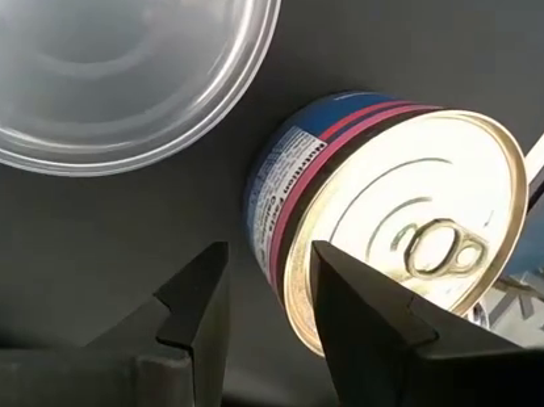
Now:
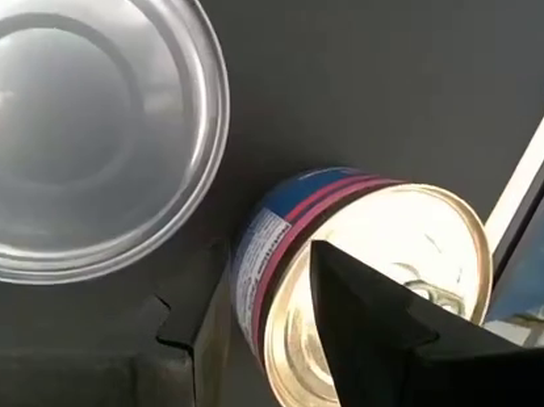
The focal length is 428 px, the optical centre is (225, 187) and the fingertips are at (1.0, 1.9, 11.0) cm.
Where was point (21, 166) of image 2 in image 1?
[37, 40]
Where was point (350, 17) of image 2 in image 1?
out of view
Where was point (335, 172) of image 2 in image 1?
[375, 96]
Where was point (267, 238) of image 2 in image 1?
[297, 156]
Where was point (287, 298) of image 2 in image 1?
[313, 222]
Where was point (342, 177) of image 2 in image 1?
[383, 101]
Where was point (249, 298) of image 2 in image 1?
[270, 218]
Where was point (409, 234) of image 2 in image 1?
[449, 167]
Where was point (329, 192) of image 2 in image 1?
[370, 113]
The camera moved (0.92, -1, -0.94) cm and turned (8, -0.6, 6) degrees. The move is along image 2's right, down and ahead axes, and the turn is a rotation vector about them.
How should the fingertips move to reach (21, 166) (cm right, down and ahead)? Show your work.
Match in image 1: (37, 40)
Lens distortion: small
With the camera's turn undone = (37, 40) rotated by (-8, 0.6, -6) degrees = (38, 124)
Shift in y = 124 − 166 = -42 px
Pixels from centre = 124 − 187 = -63 px
Depth = (focal length × move down − pixels from centre × move ahead) / shift = (428 × (-1) − (-63) × (-0.94)) / (-42) = (-428 − 59.22) / (-42) = -487.22 / (-42) = 11.6 cm
Right of the camera = (x − centre x) × depth / focal length = (21 − 225) × 11.6 / 428 = -5.5 cm
Down from the camera = (y − centre y) × depth / focal length = (166 − 187) × 11.6 / 428 = -0.6 cm
Offset = (right, down, depth) − fingertips = (-5.5, -0.6, 11.6) − (1.0, 1.9, 11.0) = (-6.5, -2.5, 0.6) cm
Between the fingers? no
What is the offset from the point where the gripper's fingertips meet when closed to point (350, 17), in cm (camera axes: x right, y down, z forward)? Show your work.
Match in image 1: out of view, so can't triangulate
Estimated depth ≈ 15.1 cm
Right of the camera = (x − centre x) × depth / focal length = (350 − 225) × 15.1 / 428 = 4.4 cm
Down from the camera = (y − centre y) × depth / focal length = (17 − 187) × 15.1 / 428 = -6.0 cm
Offset = (right, down, depth) − fingertips = (4.4, -6.0, 15.1) − (1.0, 1.9, 11.0) = (3.4, -7.9, 4.1) cm
Between the fingers? no
